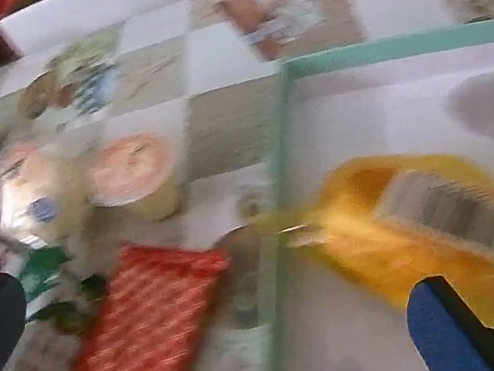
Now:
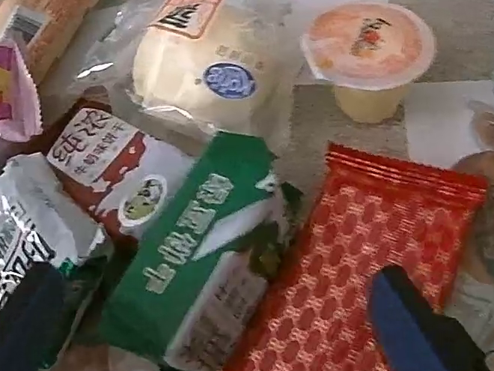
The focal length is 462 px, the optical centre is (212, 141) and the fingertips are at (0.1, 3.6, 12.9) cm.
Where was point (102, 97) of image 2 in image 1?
out of view
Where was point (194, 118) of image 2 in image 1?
[28, 237]
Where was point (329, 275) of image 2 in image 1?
[116, 331]
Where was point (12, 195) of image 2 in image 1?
out of view
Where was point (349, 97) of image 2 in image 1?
[127, 207]
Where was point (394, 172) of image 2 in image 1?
[158, 257]
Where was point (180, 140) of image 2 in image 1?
[26, 252]
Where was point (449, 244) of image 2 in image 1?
[194, 303]
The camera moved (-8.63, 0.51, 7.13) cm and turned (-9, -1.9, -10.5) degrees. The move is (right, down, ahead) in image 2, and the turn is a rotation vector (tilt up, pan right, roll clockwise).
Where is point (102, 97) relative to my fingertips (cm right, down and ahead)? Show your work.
In image 1: out of view, so can't triangulate
Estimated depth ≈ 19.2 cm
Right of the camera = (x - centre x) × depth / focal length = (102 - 212) × 19.2 / 462 = -4.6 cm
Down from the camera = (y - centre y) × depth / focal length = (97 - 141) × 19.2 / 462 = -1.8 cm
From the fingertips = (right, down, depth) - fingertips = (-4.6, -1.8, 19.2) - (0.1, 3.6, 12.9) = (-4.7, -5.4, 6.3) cm
Between the fingers? no
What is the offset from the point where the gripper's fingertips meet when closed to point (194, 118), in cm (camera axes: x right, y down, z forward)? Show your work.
In image 1: (28, 237)
Lens distortion: too large to triangulate
Estimated depth ≈ 16.0 cm
Right of the camera = (x - centre x) × depth / focal length = (194 - 212) × 16.0 / 462 = -0.6 cm
Down from the camera = (y - centre y) × depth / focal length = (118 - 141) × 16.0 / 462 = -0.8 cm
From the fingertips = (right, down, depth) - fingertips = (-0.6, -0.8, 16.0) - (0.1, 3.6, 12.9) = (-0.7, -4.4, 3.1) cm
Between the fingers? no
